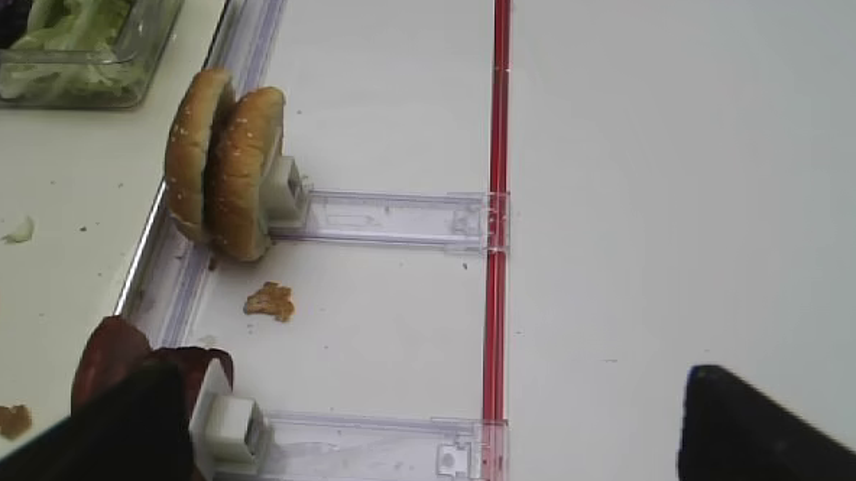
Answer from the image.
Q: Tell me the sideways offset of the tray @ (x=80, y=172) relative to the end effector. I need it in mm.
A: Left 210 mm.
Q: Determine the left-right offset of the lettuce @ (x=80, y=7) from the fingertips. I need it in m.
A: Left 0.223 m.
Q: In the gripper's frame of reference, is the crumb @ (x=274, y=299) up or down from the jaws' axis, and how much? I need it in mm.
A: Down 100 mm.
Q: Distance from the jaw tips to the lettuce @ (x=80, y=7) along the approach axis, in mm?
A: About 371 mm.
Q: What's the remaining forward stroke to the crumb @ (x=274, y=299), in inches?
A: About 9.2 in.
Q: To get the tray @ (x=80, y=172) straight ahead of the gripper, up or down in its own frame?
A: Down.
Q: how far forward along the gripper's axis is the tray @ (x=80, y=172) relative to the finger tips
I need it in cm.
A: About 30.7 cm.
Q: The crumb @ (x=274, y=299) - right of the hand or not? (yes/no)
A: No.
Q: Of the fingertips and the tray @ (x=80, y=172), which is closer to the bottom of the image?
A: The fingertips.
